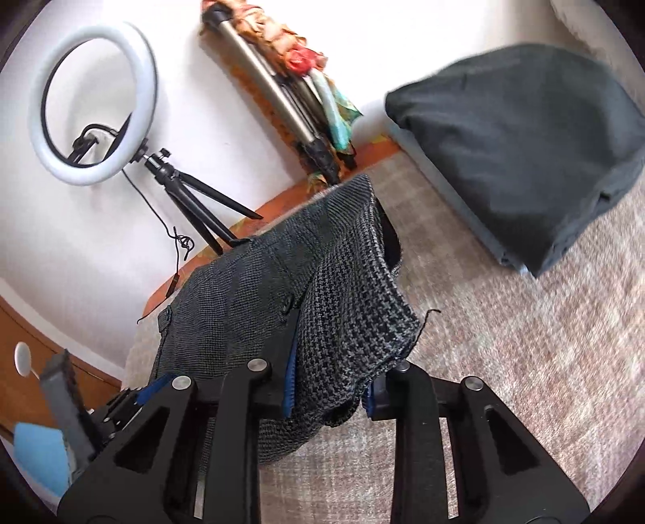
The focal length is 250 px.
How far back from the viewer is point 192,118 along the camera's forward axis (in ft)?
0.910

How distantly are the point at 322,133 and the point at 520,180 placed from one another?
0.217 metres

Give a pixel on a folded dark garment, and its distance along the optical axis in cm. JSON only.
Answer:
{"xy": [520, 149], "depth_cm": 11.4}

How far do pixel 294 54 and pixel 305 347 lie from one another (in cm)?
26.4

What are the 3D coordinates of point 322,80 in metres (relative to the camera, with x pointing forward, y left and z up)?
(0.218, 0.001, 0.188)

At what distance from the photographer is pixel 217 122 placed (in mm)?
293

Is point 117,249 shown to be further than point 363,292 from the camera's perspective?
Yes

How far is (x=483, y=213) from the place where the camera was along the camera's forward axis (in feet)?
0.436

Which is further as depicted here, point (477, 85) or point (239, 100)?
point (239, 100)

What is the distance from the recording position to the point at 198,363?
19.5cm

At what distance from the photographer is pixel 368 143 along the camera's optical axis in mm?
326

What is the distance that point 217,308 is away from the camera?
0.731 feet

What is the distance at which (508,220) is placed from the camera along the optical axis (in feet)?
0.363

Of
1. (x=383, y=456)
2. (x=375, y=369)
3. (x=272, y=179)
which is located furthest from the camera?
(x=272, y=179)

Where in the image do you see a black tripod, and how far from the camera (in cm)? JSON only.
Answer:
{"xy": [171, 180], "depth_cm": 26.1}

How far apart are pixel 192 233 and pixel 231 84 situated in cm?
30.0

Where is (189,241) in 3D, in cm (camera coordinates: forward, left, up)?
(45.7, 27.5, 3.0)

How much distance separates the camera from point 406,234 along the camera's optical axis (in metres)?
0.204

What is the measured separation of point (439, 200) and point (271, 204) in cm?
26.3

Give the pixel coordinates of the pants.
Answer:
(355, 306)
